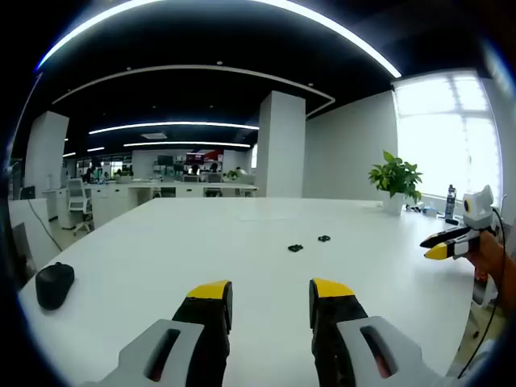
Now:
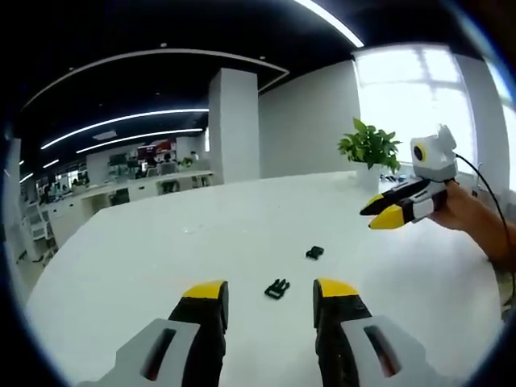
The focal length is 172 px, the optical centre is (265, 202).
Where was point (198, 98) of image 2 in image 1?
[248, 116]
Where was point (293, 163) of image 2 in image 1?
[333, 189]
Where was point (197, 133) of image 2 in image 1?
[245, 149]
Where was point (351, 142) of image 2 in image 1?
[380, 172]
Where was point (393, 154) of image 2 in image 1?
[414, 184]
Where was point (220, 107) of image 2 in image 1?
[269, 127]
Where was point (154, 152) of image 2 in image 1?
[202, 160]
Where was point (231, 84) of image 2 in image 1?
[281, 106]
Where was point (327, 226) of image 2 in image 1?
[341, 230]
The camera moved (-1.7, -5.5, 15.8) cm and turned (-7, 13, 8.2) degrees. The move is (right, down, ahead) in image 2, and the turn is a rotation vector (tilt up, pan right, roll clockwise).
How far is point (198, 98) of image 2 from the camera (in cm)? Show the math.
Same point in image 1: (248, 116)
Lens distortion: too large to triangulate
Depth ≈ 331.4 cm
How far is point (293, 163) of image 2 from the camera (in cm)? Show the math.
Same point in image 1: (333, 189)
Lens distortion: small
Without the rotation = (333, 189) rotated by (7, -13, -8.2) degrees = (288, 162)
Parallax in x = 288 − 293 = -5 px, too small to triangulate
Depth ≈ 303.9 cm
